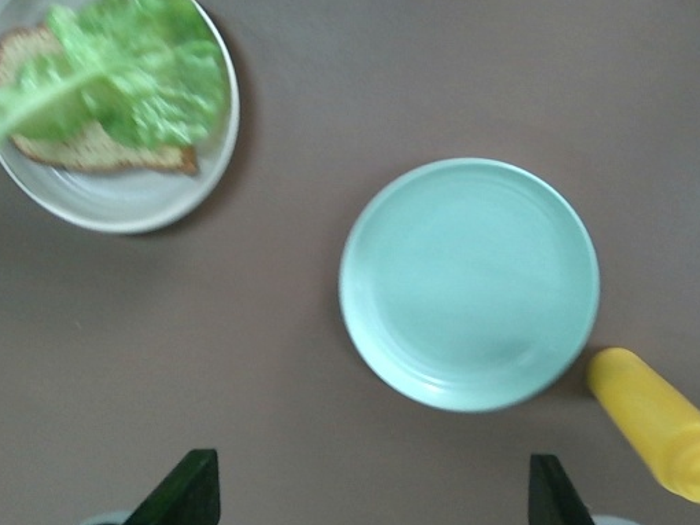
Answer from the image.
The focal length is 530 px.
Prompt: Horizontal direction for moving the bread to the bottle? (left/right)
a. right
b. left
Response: a. right

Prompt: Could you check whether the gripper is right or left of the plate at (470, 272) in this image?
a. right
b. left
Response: b. left

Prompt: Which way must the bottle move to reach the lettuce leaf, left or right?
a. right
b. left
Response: b. left

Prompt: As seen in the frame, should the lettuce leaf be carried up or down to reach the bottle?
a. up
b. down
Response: b. down

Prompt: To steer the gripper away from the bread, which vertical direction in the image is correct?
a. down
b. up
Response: a. down

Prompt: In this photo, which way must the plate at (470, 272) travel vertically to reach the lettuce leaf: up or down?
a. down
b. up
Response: b. up

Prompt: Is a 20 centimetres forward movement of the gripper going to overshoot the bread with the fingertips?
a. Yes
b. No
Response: b. No

